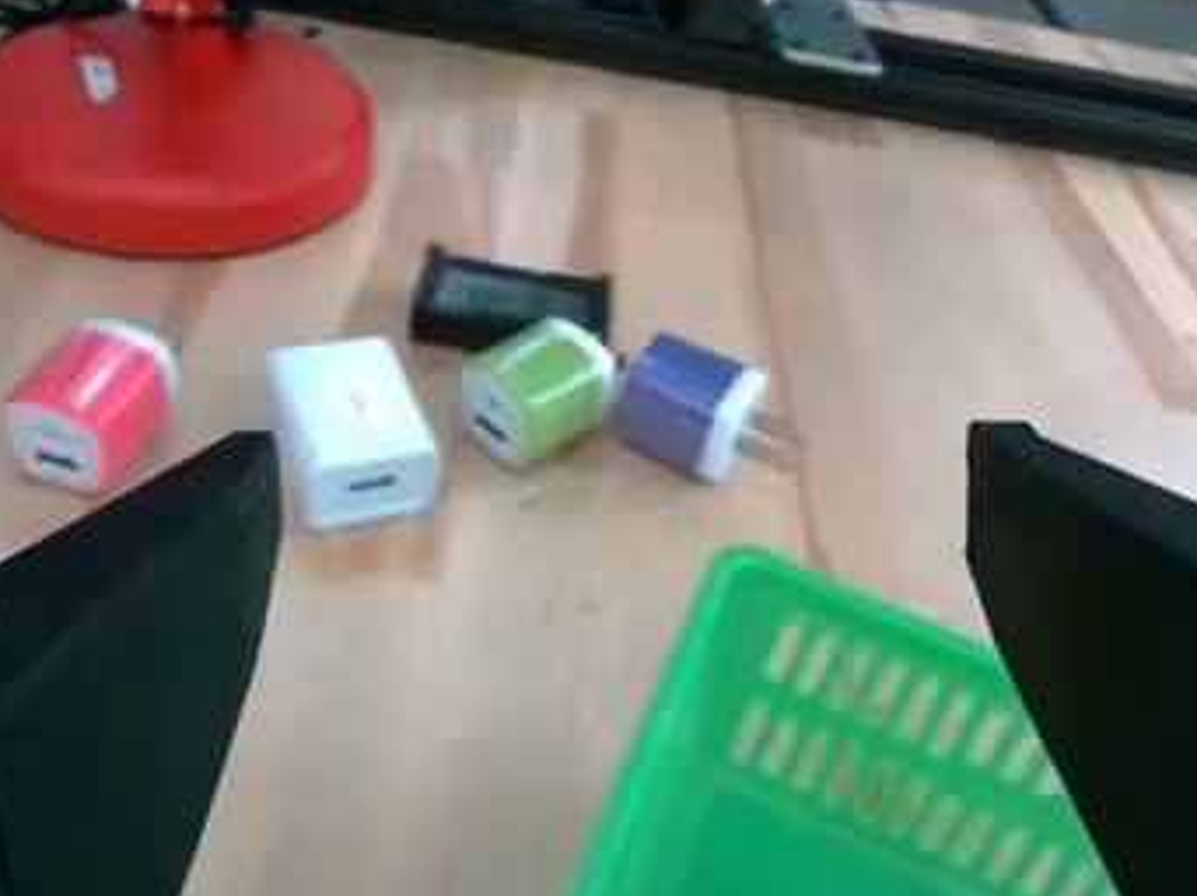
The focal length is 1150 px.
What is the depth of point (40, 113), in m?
0.39
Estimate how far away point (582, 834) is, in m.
0.24
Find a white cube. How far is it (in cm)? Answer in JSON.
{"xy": [355, 439], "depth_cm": 29.0}
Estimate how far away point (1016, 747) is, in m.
0.22
